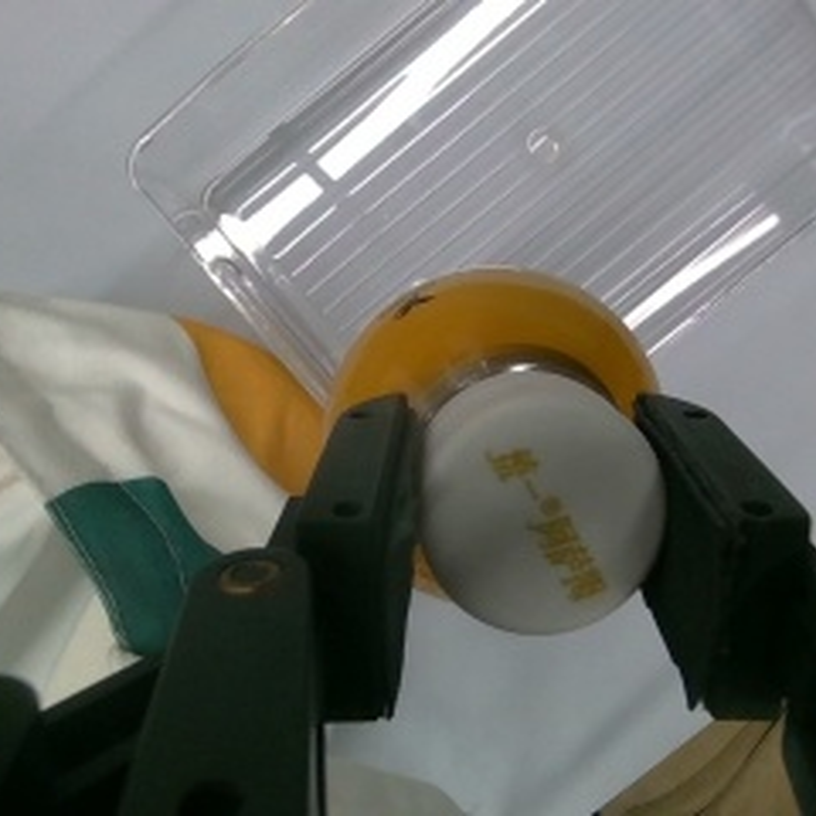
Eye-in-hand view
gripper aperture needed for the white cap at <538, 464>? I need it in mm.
29 millimetres

